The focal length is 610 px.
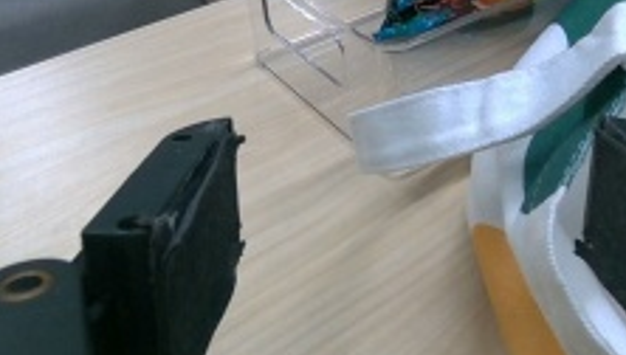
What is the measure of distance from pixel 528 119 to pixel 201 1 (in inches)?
72.73

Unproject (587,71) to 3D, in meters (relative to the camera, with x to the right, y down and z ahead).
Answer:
(0.073, -0.028, 0.154)

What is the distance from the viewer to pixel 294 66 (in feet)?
1.24

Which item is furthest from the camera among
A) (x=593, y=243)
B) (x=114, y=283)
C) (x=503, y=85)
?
(x=503, y=85)

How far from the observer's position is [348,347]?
0.25m

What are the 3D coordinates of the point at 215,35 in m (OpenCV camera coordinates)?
(-0.069, -0.102, 0.438)

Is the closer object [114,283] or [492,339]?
[114,283]

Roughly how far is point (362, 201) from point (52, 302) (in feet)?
0.82

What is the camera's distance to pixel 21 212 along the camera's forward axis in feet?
1.05

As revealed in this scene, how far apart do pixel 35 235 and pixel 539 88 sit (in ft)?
0.81

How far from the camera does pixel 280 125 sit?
0.36 meters

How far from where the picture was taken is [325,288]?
0.27m

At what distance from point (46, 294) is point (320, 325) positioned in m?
0.20

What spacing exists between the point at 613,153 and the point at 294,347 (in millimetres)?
185

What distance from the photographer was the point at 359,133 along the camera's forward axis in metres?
0.21

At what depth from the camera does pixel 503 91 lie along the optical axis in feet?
0.58

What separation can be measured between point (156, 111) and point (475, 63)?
0.19 m

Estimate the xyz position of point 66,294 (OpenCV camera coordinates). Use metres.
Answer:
(-0.025, 0.012, 0.066)

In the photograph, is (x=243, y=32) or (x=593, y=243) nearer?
(x=593, y=243)

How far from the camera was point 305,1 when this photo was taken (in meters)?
0.31

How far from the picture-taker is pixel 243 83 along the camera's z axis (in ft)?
1.29

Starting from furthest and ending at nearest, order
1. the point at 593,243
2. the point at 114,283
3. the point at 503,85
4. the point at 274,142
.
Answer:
the point at 274,142, the point at 503,85, the point at 593,243, the point at 114,283

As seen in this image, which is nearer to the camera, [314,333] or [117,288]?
[117,288]
